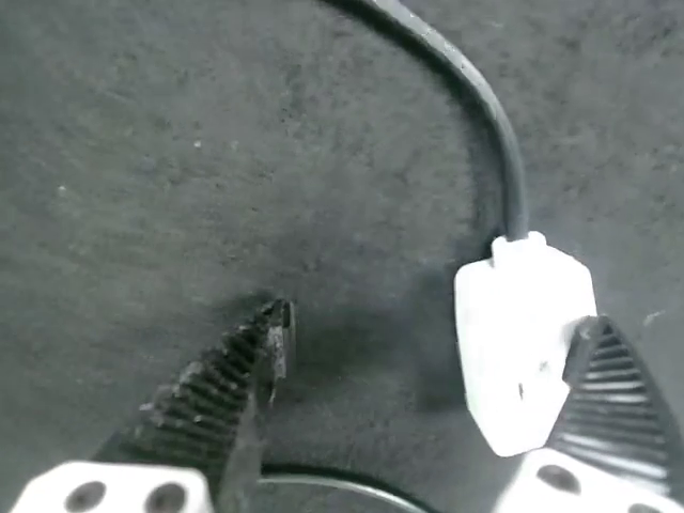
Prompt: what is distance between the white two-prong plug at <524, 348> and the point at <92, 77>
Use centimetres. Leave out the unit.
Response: 11.3

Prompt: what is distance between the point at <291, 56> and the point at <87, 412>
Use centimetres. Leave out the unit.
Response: 10.7

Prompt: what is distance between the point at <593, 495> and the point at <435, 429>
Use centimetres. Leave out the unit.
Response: 8.5

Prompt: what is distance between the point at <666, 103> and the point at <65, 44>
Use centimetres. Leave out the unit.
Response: 13.5

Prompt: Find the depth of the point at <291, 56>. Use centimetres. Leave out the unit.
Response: 10.2

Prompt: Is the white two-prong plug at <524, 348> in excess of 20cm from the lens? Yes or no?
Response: no

